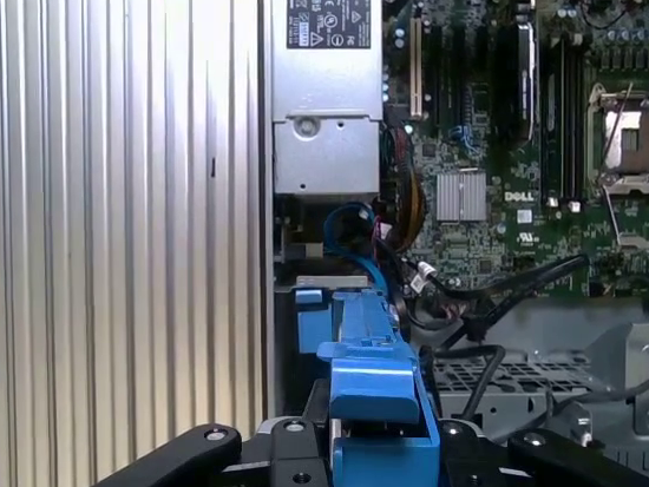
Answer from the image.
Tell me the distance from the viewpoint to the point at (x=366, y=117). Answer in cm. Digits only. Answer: 27.8
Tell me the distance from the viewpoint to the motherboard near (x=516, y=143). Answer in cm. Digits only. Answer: 36.4
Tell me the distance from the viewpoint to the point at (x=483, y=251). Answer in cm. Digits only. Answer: 42.3
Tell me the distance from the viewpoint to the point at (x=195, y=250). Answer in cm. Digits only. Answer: 44.7
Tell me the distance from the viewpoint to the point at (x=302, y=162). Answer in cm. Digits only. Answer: 27.9
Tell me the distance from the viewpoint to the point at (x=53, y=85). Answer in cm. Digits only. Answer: 44.6
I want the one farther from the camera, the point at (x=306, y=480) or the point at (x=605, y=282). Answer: point at (x=605, y=282)
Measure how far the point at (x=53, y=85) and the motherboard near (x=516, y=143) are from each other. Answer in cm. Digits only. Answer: 42.3
